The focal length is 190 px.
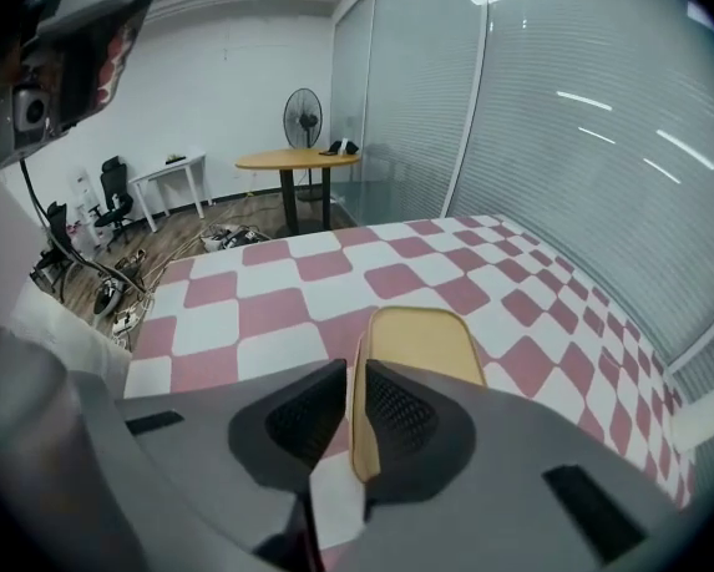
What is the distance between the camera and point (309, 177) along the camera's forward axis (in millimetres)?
2493

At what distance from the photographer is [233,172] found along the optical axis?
2087mm

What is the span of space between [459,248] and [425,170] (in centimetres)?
77.1

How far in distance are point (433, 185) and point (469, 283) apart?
2.663 ft

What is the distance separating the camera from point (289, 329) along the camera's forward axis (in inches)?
8.09

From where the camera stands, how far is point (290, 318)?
21.6cm

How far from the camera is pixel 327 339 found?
20.1cm

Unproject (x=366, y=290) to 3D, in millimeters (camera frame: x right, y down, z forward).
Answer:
(14, 7, 256)

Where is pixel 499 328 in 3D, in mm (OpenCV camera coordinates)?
(195, 62, 221)

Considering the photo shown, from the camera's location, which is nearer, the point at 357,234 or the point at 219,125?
the point at 357,234

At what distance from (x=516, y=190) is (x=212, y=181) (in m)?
3.247

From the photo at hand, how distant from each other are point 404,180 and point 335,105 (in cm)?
166.5

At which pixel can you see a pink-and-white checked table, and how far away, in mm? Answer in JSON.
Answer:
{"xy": [272, 292], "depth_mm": 242}

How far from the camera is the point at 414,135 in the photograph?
2.763 ft

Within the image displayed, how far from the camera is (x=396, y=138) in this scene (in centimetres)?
98.4

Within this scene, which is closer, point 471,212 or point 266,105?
point 471,212

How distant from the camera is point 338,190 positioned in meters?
2.277

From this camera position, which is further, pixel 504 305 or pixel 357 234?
pixel 357 234
